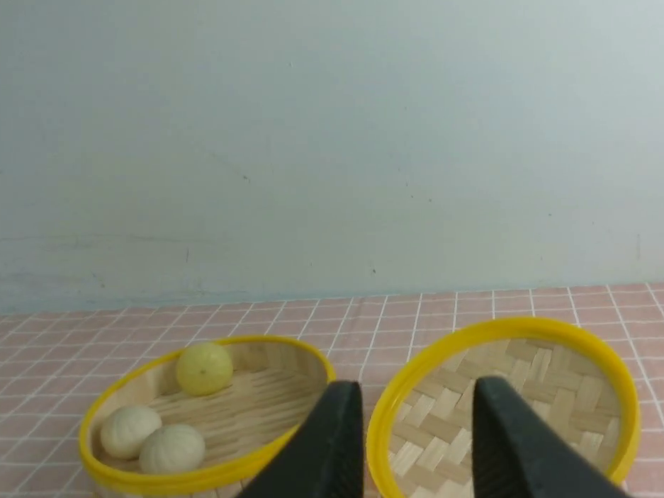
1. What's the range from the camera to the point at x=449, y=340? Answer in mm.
602 mm
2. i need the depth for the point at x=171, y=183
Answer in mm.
891 mm
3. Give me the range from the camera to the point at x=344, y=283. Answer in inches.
35.2 in
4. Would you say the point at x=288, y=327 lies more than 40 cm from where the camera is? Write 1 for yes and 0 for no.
1
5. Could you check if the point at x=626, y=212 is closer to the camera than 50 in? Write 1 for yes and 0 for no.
1
